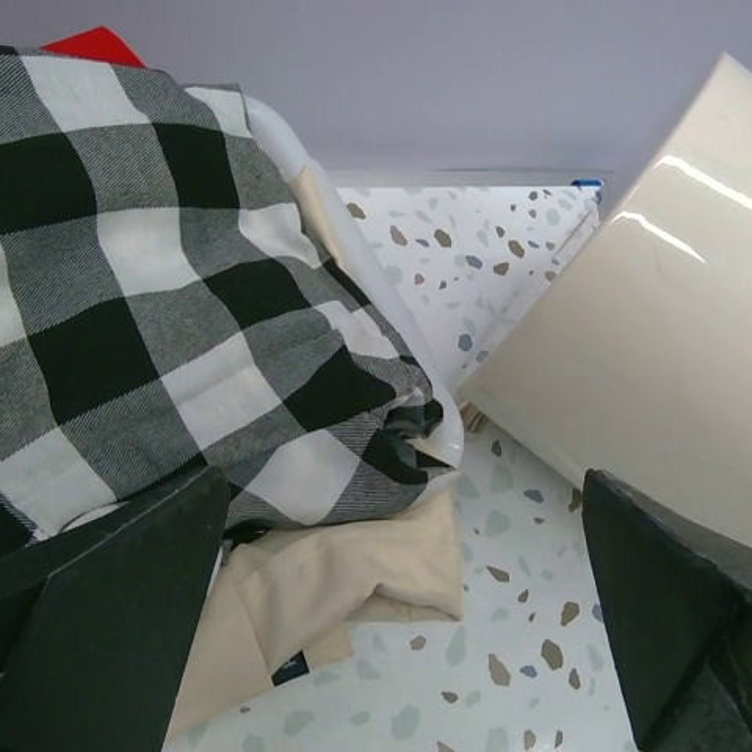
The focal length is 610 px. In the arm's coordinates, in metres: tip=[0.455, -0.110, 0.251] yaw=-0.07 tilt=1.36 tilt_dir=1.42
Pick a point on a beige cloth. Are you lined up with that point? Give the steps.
Beige cloth: at (285, 594)
Going straight down, the gripper lands at: (320, 565)
Gap right in the picture ≈ -0.010 m
Gap up in the picture ≈ -0.010 m
Picture right, in the arm's axes = (cos(yaw), sin(yaw)) = (cos(-0.07), sin(-0.07)) = (0.998, -0.070)
Picture up, in the arm's axes = (-sin(yaw), cos(yaw)) = (0.070, 0.998)
Move = gap right × picture right + gap up × picture up = -0.010 × (0.998, -0.070) + (-0.010) × (0.070, 0.998) = (-0.011, -0.009) m
New position = tip + move = (0.455, -0.110) + (-0.011, -0.009) = (0.444, -0.119) m
Distance to move = √((-0.011)² + (-0.009)²) = 0.014 m
Lined up (within 0.02 m)? 0.014 < 0.02, so yes
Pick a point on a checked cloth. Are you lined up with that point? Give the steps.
Checked cloth: at (138, 320)
Going straight down, the gripper lands at: (320, 565)
Gap right in the picture ≈ -0.084 m
Gap up in the picture ≈ 0.095 m
Picture right, in the arm's axes = (cos(yaw), sin(yaw)) = (cos(-0.07), sin(-0.07)) = (0.998, -0.070)
Picture up, in the arm's axes = (-sin(yaw), cos(yaw)) = (0.070, 0.998)
Move = gap right × picture right + gap up × picture up = -0.084 × (0.998, -0.070) + 0.095 × (0.070, 0.998) = (-0.077, 0.101) m
New position = tip + move = (0.455, -0.110) + (-0.077, 0.101) = (0.378, -0.009) m
Distance to move = √((-0.077)² + 0.101²) = 0.127 m
Lined up (within 0.02 m)? 0.127 ≥ 0.02, so no
